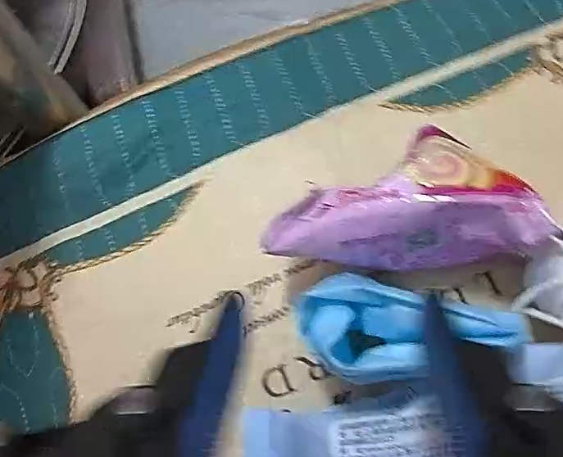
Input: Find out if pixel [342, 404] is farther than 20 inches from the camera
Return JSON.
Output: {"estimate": false}
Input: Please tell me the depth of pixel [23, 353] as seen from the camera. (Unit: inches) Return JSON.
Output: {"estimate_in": 9.2}
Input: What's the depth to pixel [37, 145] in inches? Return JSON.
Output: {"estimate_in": 10.4}
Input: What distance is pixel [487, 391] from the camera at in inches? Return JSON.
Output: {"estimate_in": 3.1}
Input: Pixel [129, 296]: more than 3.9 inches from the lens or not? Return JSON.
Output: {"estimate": true}
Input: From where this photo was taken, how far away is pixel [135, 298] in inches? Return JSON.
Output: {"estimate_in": 9.2}
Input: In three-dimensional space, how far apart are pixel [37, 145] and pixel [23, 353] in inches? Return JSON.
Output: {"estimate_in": 4.5}
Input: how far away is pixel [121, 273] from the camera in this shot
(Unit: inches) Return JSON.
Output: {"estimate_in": 9.4}
